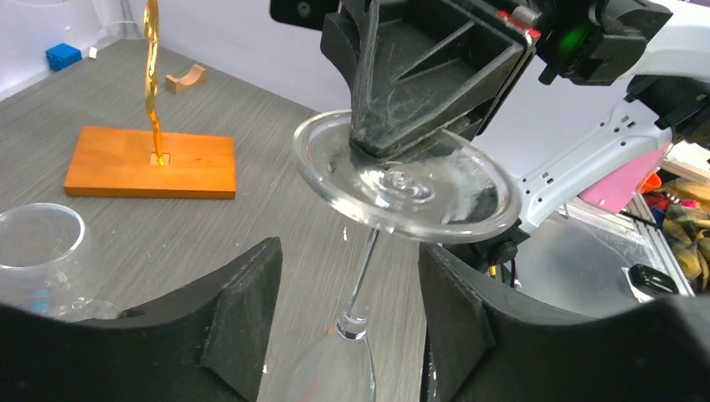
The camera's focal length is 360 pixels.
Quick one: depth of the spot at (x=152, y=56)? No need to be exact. 41 cm
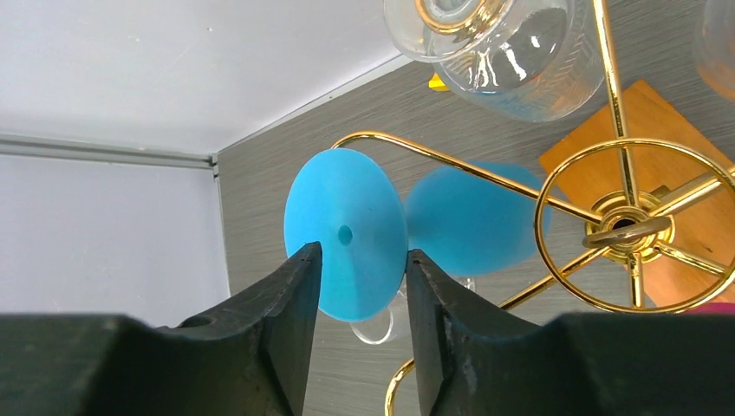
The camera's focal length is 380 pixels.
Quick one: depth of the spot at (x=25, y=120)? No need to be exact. 61 cm
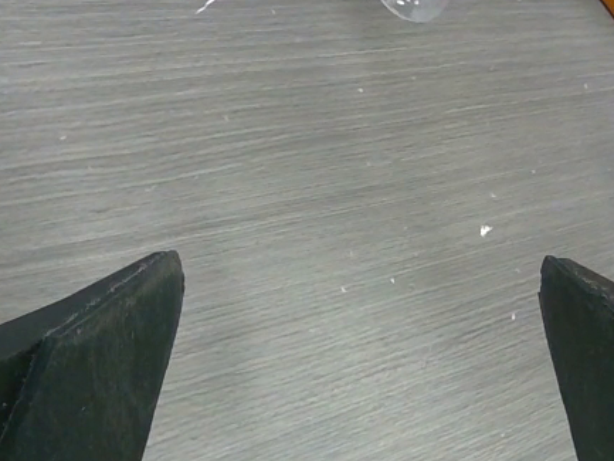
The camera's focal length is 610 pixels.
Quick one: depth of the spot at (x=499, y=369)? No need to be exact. 41 cm
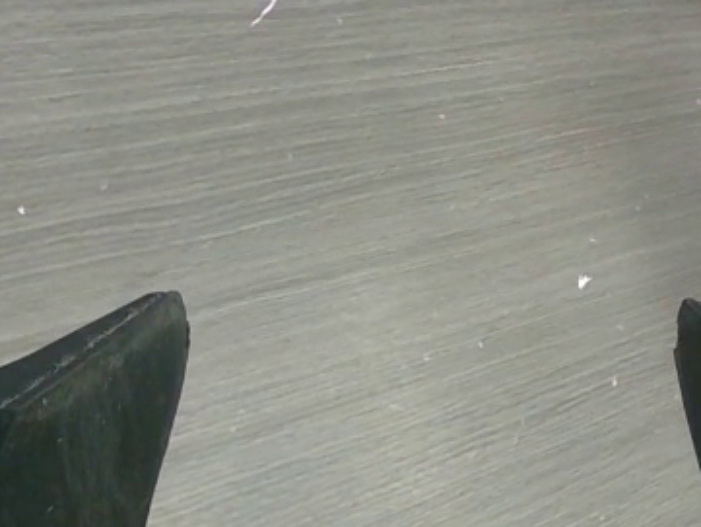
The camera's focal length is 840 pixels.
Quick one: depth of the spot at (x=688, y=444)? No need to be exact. 51 cm
